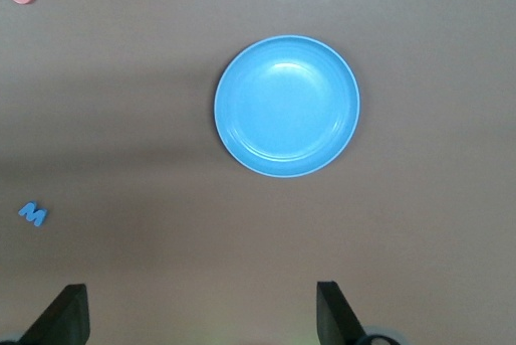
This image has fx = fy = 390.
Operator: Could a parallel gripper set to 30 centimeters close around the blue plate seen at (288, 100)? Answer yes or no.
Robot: yes
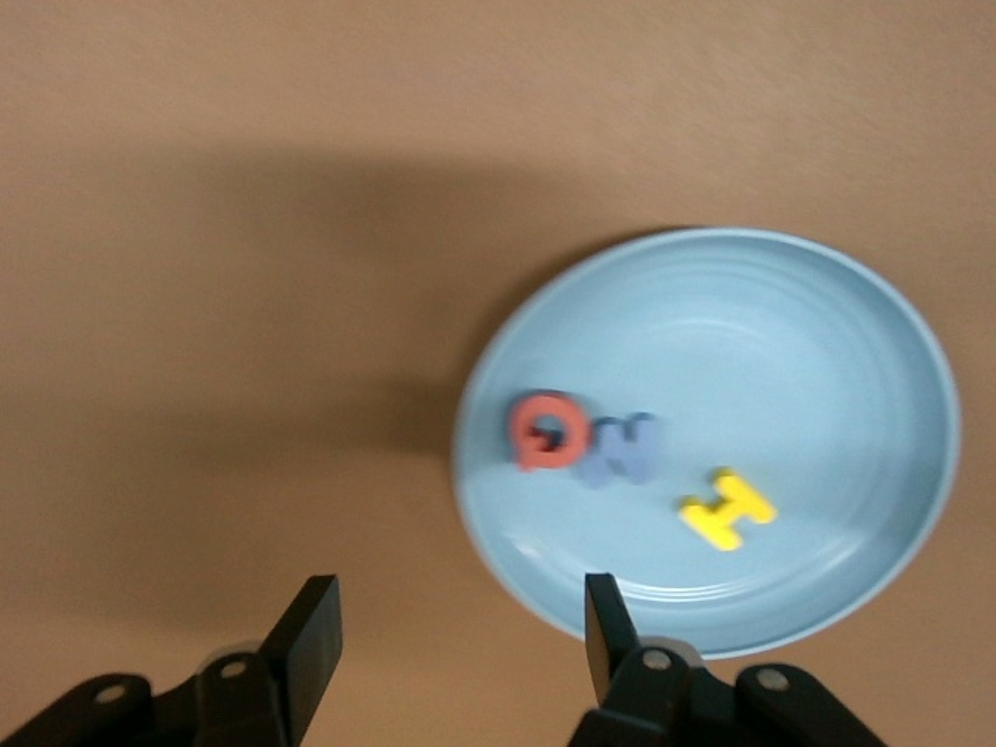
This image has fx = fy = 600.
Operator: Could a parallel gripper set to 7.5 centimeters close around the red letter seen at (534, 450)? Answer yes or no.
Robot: yes
